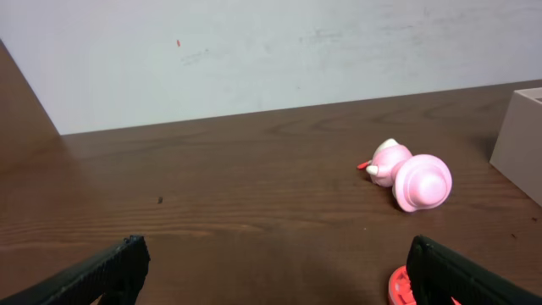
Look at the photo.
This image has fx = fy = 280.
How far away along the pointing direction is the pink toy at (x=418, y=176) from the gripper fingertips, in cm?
around 18.2 cm
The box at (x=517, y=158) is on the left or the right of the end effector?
right
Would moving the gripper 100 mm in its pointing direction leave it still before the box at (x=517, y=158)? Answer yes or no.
yes
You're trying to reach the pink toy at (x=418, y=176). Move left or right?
right
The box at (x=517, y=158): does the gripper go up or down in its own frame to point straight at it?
down
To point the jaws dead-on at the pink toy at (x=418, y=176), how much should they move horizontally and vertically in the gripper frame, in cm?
15.7 cm right, 7.9 cm down
